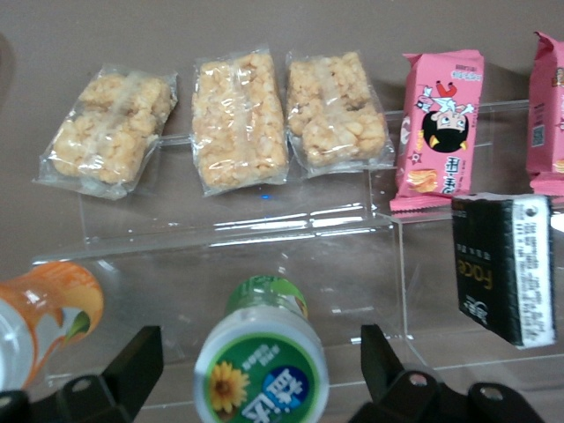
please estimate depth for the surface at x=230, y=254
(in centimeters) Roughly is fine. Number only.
30

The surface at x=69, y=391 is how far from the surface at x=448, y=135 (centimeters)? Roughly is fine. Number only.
25

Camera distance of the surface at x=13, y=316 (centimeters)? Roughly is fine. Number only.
14

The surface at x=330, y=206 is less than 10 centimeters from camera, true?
no

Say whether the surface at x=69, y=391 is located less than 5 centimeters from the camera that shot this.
no

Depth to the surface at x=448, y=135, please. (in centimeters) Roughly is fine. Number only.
24

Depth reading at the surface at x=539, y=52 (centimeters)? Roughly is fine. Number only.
26

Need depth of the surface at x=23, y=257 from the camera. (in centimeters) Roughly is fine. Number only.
29

